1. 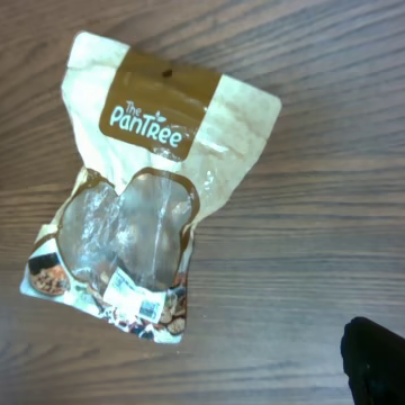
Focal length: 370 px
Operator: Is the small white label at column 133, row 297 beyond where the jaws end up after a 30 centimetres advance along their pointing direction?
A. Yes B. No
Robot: B
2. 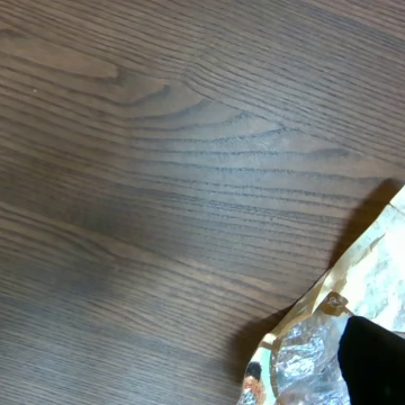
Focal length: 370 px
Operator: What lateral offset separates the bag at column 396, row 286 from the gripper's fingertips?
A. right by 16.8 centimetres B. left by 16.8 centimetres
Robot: A
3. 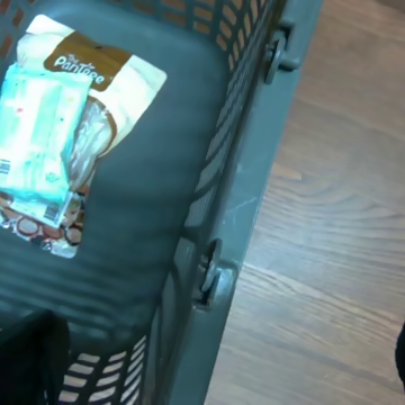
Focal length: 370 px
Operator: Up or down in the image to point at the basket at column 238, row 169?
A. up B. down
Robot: A
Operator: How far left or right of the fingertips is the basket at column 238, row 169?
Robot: right by 0.5 centimetres
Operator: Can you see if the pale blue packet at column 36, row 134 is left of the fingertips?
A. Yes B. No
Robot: A
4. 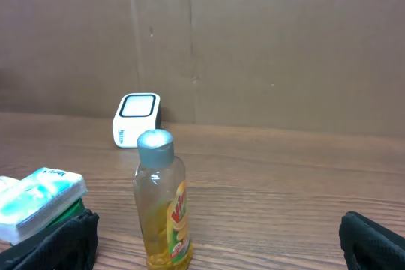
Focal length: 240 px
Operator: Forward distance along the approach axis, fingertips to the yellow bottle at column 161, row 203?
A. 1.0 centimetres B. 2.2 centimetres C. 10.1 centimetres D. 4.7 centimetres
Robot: C
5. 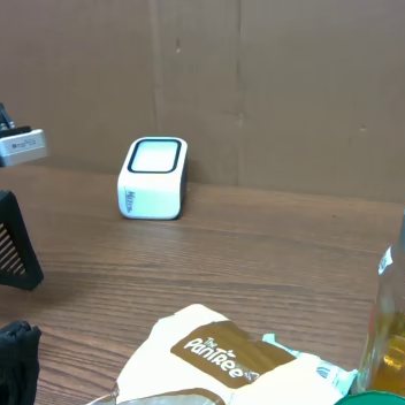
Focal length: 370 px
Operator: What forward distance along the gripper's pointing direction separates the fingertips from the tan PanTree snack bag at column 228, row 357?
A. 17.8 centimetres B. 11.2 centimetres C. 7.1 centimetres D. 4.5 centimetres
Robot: B
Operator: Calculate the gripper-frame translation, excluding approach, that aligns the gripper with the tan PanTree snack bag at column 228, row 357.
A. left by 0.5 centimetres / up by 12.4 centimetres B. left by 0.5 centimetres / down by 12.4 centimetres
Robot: B
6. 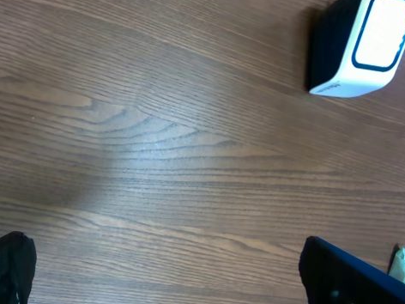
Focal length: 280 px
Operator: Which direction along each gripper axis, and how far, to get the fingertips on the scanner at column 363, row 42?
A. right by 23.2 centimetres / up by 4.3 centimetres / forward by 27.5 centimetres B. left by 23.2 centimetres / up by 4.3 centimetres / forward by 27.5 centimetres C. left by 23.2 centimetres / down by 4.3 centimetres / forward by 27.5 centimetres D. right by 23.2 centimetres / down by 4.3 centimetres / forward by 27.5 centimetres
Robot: A
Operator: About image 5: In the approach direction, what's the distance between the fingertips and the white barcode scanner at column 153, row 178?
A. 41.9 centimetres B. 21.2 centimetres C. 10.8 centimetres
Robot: A
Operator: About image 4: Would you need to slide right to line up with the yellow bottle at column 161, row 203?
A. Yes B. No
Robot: B
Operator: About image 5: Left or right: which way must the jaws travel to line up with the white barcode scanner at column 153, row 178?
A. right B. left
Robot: B
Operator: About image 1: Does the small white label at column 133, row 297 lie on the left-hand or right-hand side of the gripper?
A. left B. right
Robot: A
